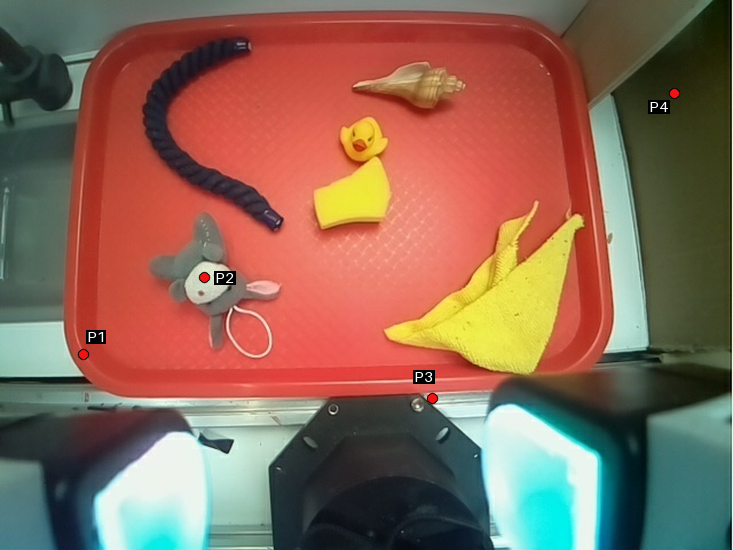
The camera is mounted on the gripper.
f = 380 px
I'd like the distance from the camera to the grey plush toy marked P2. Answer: 9.8 in
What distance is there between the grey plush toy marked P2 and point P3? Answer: 7.2 in
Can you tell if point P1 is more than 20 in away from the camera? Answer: no
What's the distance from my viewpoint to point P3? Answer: 11.0 in
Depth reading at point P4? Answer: 9.8 in
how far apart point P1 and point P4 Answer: 18.6 in
